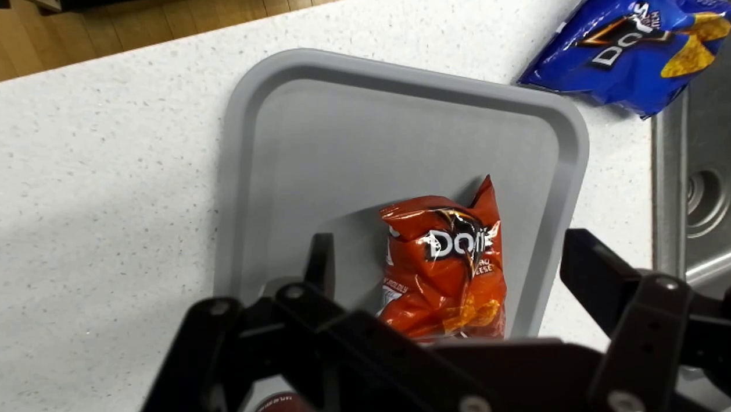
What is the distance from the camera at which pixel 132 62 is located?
277mm

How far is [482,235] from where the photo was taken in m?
0.317

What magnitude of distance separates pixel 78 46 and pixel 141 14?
0.163 metres

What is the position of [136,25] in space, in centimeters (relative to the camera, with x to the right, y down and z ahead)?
(-55.0, -43.3, 101.9)

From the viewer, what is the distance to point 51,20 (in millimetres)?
974

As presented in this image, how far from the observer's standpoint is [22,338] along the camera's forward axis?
31.3cm

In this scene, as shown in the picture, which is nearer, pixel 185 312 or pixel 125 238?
pixel 125 238

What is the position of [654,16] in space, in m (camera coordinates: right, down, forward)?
(0.209, -0.138, 0.304)

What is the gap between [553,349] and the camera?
0.092 m

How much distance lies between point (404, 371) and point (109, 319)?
0.323 m

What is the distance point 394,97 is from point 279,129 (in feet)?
0.299

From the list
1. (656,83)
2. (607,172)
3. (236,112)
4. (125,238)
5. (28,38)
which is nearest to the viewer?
(236,112)

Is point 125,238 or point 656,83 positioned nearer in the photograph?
point 125,238

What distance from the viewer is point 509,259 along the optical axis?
401mm

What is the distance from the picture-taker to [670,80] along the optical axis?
1.096 feet

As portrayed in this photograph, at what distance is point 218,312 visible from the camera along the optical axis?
0.105 meters

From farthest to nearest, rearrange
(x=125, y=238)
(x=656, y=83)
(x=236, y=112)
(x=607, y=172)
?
(x=607, y=172) → (x=656, y=83) → (x=125, y=238) → (x=236, y=112)

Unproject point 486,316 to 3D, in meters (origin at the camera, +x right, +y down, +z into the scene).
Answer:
(0.092, 0.084, 0.323)

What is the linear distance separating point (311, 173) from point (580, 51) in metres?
0.222

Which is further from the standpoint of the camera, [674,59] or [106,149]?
[674,59]

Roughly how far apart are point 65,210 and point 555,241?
39.7cm

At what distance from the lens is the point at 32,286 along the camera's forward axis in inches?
11.95

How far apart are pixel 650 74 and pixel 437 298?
9.59 inches
